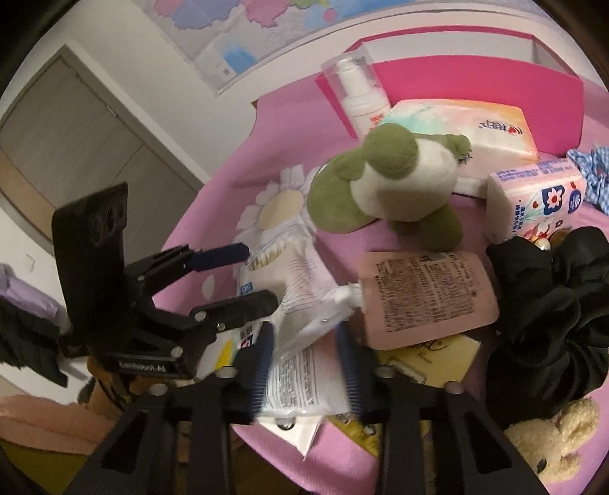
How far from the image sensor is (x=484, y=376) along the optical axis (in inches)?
3.46

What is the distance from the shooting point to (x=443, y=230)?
12.5 centimetres

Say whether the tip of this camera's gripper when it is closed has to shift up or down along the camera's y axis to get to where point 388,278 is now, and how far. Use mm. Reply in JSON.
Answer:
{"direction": "up", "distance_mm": 30}

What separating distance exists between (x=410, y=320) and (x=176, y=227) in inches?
18.02

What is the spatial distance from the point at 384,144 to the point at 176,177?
145.0 cm

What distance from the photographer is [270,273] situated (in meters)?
0.177

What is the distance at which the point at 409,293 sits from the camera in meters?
0.113

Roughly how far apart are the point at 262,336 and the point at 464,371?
97 mm

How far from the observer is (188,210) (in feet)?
1.410

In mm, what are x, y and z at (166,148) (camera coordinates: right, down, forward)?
(-823, -707, 1078)

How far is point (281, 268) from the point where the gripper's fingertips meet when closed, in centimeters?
6.1

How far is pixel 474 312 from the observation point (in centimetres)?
9.0

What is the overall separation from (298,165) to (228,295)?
17.3 centimetres

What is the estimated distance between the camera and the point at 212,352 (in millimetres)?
189

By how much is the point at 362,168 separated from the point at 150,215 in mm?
1401

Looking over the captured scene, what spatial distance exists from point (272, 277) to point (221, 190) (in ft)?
0.935

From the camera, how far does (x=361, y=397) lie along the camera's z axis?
0.067 meters

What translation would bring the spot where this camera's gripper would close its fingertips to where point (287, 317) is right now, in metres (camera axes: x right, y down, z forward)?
(-0.013, -0.006, 0.012)

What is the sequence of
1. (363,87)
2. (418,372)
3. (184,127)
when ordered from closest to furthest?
(418,372)
(363,87)
(184,127)

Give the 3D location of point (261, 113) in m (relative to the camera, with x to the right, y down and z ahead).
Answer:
(-0.117, -0.403, 0.509)

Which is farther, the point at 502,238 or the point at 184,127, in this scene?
the point at 184,127

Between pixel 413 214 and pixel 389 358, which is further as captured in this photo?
pixel 413 214

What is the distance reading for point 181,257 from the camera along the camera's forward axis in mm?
188

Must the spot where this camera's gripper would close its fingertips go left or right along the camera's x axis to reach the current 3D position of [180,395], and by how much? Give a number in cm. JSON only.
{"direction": "left", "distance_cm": 4.4}

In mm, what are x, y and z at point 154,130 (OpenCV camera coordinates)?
(-879, -796, 979)

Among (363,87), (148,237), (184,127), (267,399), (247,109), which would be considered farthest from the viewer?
(148,237)

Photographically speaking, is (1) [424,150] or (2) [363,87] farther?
(2) [363,87]
